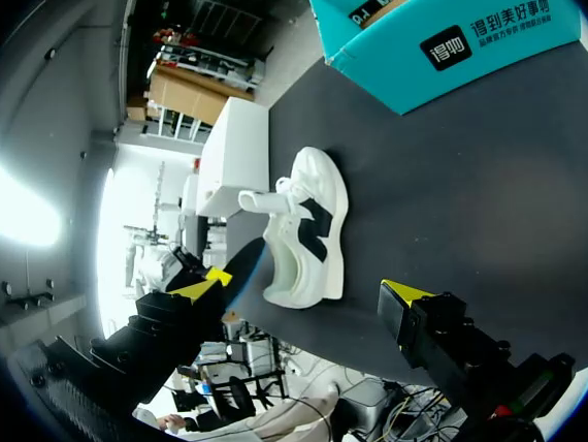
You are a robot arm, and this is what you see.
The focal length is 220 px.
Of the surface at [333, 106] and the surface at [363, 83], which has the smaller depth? The surface at [363, 83], it seems.
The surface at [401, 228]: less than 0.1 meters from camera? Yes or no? No
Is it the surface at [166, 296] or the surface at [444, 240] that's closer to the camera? That would be the surface at [166, 296].
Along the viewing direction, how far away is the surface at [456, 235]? Around 0.211 meters.
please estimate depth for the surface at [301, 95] I'd estimate 0.514 meters.
